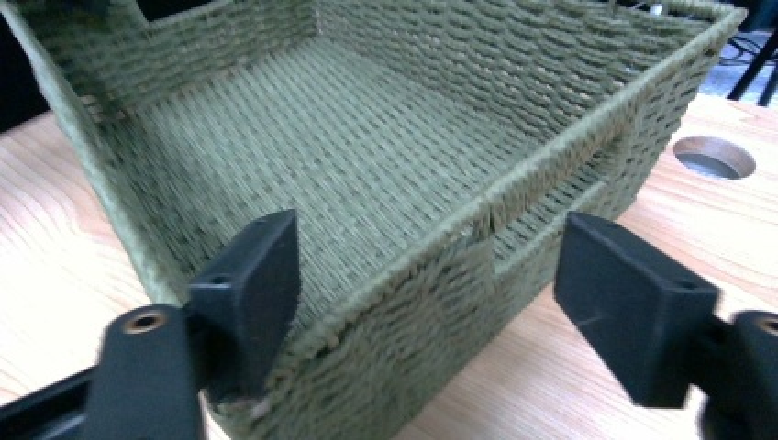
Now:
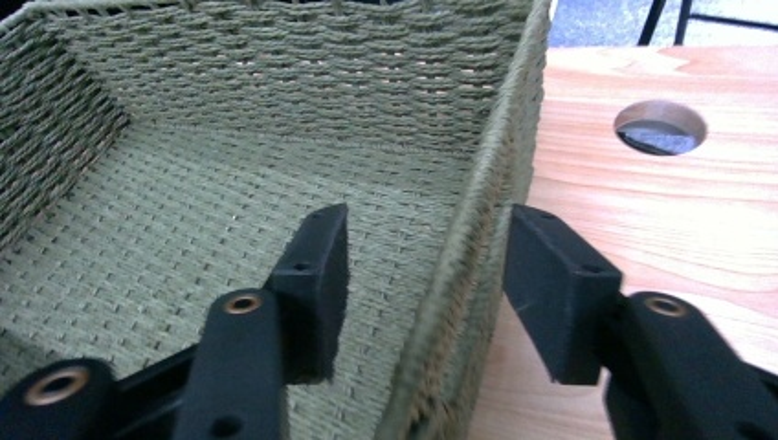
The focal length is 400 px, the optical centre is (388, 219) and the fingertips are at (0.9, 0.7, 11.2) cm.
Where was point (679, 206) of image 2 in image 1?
[716, 214]
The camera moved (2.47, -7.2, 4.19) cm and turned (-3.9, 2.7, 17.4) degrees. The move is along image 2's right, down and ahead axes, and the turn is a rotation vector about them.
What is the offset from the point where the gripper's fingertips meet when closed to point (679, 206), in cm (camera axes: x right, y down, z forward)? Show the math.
Same point in image 1: (716, 214)
Lens distortion: small
Corrected for the turn = (716, 214) rotated by (3.9, -2.7, -17.4) degrees = (669, 95)
Disparity in y = 95 − 206 = -111 px
Pixels from centre = 95 − 219 = -124 px
Depth = (focal length × move down − pixels from centre × move ahead) ÷ disparity = (400 × (-7.2) − (-124) × 4.19) ÷ (-111) = (-2880 − (-519.56)) ÷ (-111) = -2360.44 ÷ (-111) = 21.3 cm
Right of the camera ≈ 15.7 cm
Down from the camera ≈ -0.7 cm
Offset = (right, down, depth) − fingertips = (15.7, -0.7, 21.3) − (0.9, 0.7, 11.2) = (14.8, -1.4, 10.1) cm
Between the fingers? no
